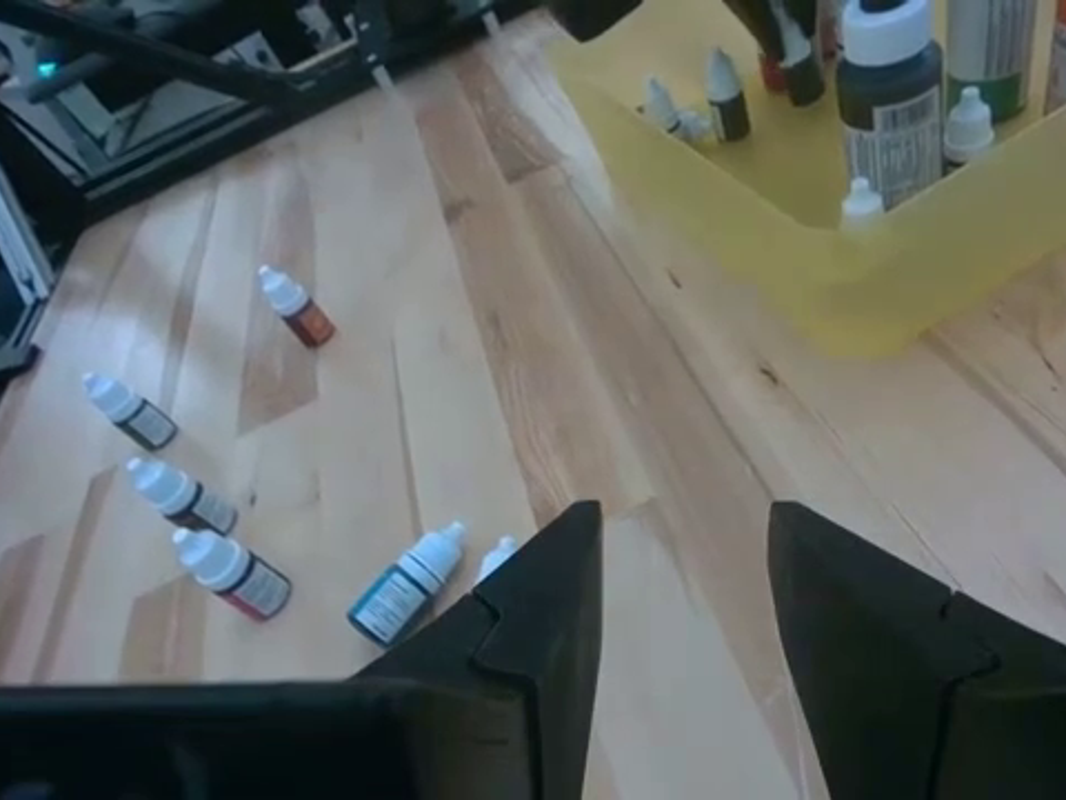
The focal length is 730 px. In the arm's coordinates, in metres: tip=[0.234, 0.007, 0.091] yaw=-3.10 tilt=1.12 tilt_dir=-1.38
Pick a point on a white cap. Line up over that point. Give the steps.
White cap: at (885, 34)
Spot straight below the gripper: (781, 752)
Error right in the picture ≈ 0.073 m
Error up in the picture ≈ 0.190 m
Picture right, in the arm's axes = (cos(yaw), sin(yaw)) = (cos(-3.10), sin(-3.10)) = (-0.999, -0.042)
Picture up, in the arm's axes = (-sin(yaw), cos(yaw)) = (0.042, -0.999)
Move = error right × picture right + error up × picture up = 0.073 × (-0.999, -0.042) + 0.190 × (0.042, -0.999) = (-0.065, -0.193) m
Goal = tip + move = (0.234, 0.007) + (-0.065, -0.193) = (0.169, -0.186) m
Length of the move = √((-0.065)² + (-0.193)²) = 0.204 m
Lined up before moving (within 0.02 m)? 0.204 ≥ 0.02, so no
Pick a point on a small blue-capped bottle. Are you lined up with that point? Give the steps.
Small blue-capped bottle: at (385, 612)
Spot straight below the gripper: (781, 752)
Error right in the picture ≈ -0.122 m
Error up in the picture ≈ 0.050 m
Picture right, in the arm's axes = (cos(yaw), sin(yaw)) = (cos(-3.10), sin(-3.10)) = (-0.999, -0.042)
Picture up, in the arm's axes = (-sin(yaw), cos(yaw)) = (0.042, -0.999)
Move = error right × picture right + error up × picture up = -0.122 × (-0.999, -0.042) + 0.050 × (0.042, -0.999) = (0.124, -0.045) m
Goal = tip + move = (0.234, 0.007) + (0.124, -0.045) = (0.358, -0.038) m
Length of the move = √(0.124² + (-0.045)²) = 0.132 m
Lined up (within 0.02 m)? 0.132 ≥ 0.02, so no
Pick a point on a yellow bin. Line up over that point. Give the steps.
Yellow bin: at (865, 287)
Spot straight below the gripper: (781, 752)
Error right in the picture ≈ 0.050 m
Error up in the picture ≈ 0.124 m
Picture right, in the arm's axes = (cos(yaw), sin(yaw)) = (cos(-3.10), sin(-3.10)) = (-0.999, -0.042)
Picture up, in the arm's axes = (-sin(yaw), cos(yaw)) = (0.042, -0.999)
Move = error right × picture right + error up × picture up = 0.050 × (-0.999, -0.042) + 0.124 × (0.042, -0.999) = (-0.045, -0.126) m
Goal = tip + move = (0.234, 0.007) + (-0.045, -0.126) = (0.189, -0.119) m
Length of the move = √((-0.045)² + (-0.126)²) = 0.134 m
Lined up before moving (within 0.02 m)? 0.134 ≥ 0.02, so no
